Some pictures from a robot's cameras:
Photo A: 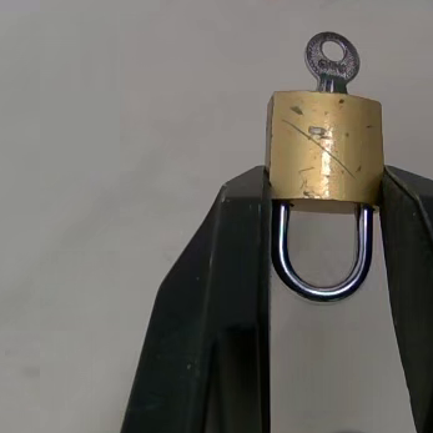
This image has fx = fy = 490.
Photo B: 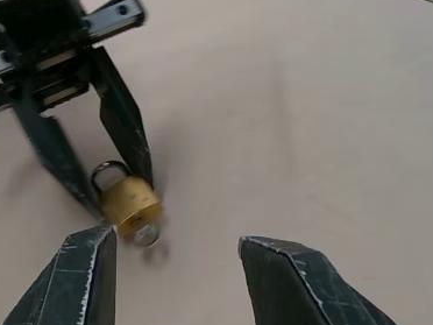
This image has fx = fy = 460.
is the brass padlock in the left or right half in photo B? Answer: left
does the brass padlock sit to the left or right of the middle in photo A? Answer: right
